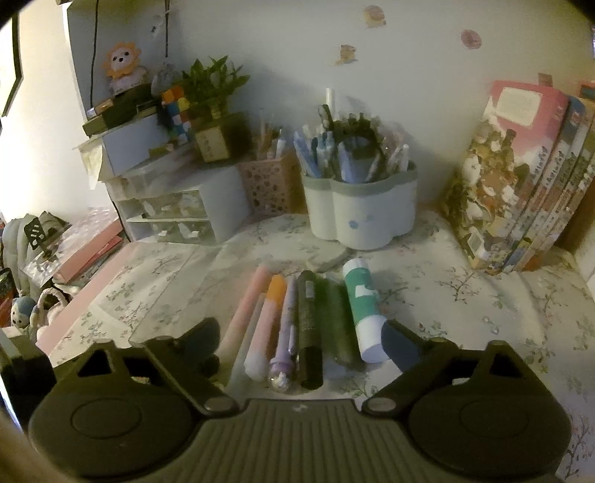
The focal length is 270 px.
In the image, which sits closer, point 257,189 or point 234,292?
point 234,292

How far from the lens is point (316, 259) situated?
0.327 m

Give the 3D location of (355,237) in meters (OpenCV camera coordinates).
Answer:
(0.066, -0.024, 0.324)

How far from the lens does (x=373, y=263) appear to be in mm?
315

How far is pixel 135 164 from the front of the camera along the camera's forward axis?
1.176 feet

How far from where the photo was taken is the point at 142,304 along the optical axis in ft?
1.039

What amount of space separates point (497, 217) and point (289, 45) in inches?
14.53

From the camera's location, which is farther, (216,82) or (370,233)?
(216,82)

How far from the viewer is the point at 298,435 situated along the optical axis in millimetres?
47

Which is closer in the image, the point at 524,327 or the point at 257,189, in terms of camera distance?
the point at 524,327

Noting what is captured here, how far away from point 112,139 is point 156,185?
0.340 ft

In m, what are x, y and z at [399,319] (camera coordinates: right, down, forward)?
(0.094, 0.058, 0.243)

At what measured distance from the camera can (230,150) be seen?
39.4cm

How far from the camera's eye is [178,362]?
0.071 metres

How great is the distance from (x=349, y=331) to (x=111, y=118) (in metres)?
0.437

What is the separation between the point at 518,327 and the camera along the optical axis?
19.6 cm

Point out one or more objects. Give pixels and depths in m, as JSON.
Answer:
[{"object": "purple pen", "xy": [286, 334], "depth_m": 0.234}, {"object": "orange-cap pen", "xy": [266, 327], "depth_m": 0.242}, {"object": "pink pen", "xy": [247, 308], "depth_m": 0.288}, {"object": "black marker", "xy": [308, 327], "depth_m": 0.225}, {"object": "glue stick", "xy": [362, 316], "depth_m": 0.226}, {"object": "green pen", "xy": [336, 323], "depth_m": 0.232}]
